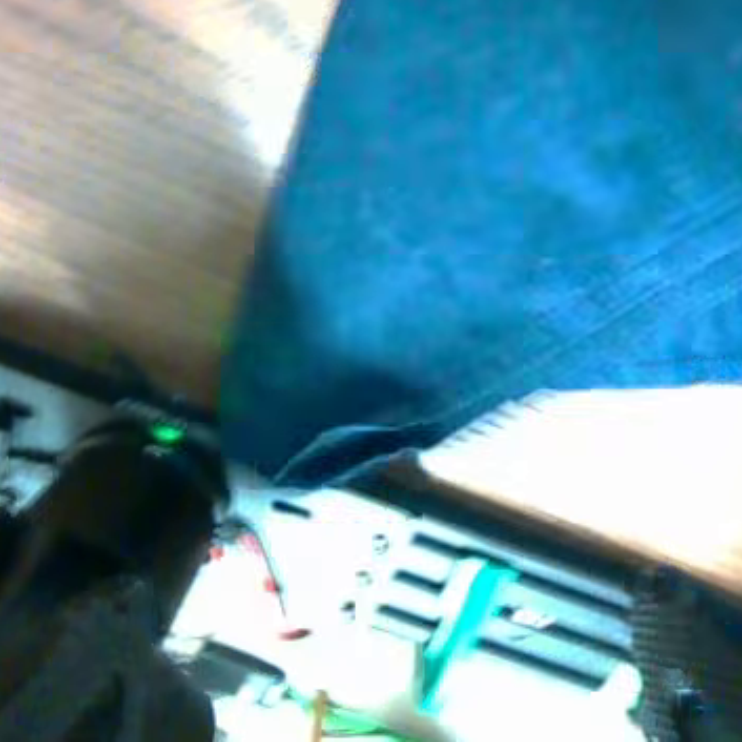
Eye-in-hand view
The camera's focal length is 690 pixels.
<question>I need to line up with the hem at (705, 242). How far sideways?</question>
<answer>10.4 centimetres to the right</answer>
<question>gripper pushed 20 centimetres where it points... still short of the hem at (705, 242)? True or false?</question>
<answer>False</answer>
